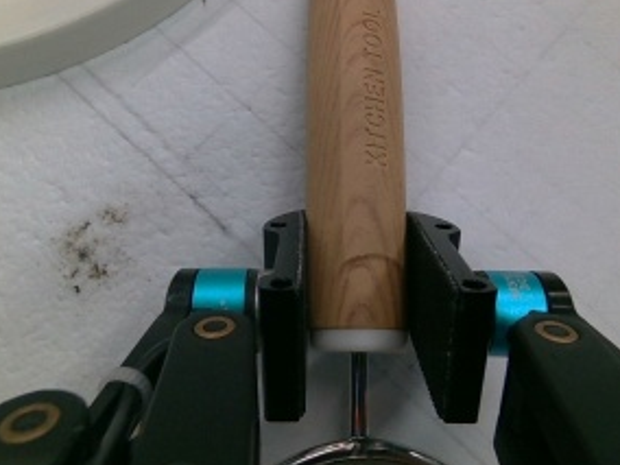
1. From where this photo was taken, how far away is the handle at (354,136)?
The estimated depth of the handle at (354,136) from the camera is 9.1 cm.
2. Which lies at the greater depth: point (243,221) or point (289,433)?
Of point (243,221) and point (289,433), the one farther from the camera is point (243,221).
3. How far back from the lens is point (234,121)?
The z-distance from the camera to point (234,121) is 11.8 cm.
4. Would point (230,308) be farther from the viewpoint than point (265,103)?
no
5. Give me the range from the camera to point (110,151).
From the lens, point (110,151) is about 11.2 cm away.
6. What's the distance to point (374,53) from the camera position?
From the lens, point (374,53) is about 9.5 cm away.
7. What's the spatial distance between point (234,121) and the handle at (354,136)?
As the crow flies, point (234,121) to the handle at (354,136) is 4.0 cm.
